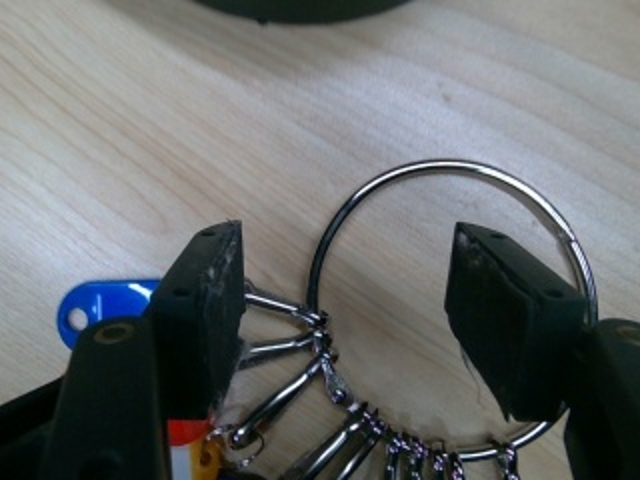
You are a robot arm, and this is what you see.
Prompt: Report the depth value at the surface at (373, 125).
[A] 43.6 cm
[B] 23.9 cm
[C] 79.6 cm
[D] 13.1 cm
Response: [D]

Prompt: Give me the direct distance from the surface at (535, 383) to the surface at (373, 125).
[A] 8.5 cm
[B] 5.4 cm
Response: [A]

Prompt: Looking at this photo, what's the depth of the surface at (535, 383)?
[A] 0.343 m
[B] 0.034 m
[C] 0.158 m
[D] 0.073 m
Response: [D]

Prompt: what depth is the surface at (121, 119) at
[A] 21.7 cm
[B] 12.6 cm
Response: [B]

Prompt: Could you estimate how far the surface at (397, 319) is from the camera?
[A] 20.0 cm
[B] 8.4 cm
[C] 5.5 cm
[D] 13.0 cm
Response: [D]

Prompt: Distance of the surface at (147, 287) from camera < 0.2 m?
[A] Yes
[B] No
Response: [A]

